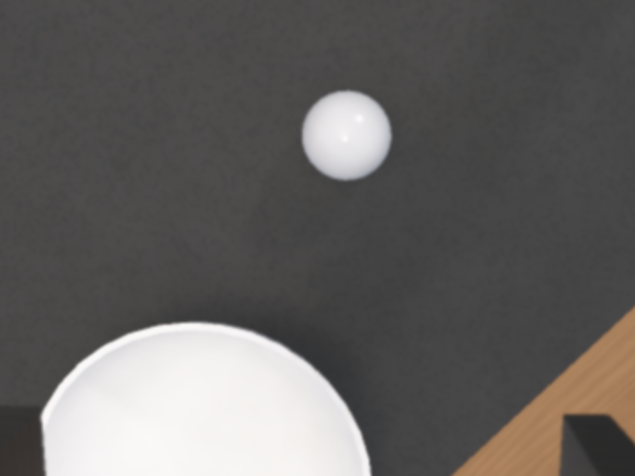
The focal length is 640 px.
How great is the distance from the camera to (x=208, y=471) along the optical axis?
1.229 ft

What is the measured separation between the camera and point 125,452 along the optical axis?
36.7 cm

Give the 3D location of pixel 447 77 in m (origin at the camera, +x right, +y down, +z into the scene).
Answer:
(0.066, -0.082, 0.317)

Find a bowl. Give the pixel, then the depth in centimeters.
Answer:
[203, 469], 37.5 centimeters

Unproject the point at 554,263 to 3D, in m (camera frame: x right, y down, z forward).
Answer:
(0.126, 0.013, 0.335)

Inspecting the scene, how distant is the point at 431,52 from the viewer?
1.034 feet

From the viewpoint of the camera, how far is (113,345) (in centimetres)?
30.9

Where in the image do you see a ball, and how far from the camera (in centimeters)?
(346, 135), 28.6 centimeters

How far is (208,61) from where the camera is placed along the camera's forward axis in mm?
326

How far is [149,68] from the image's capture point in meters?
0.33

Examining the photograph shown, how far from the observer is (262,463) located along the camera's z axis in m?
0.37

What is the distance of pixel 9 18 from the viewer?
32.9cm
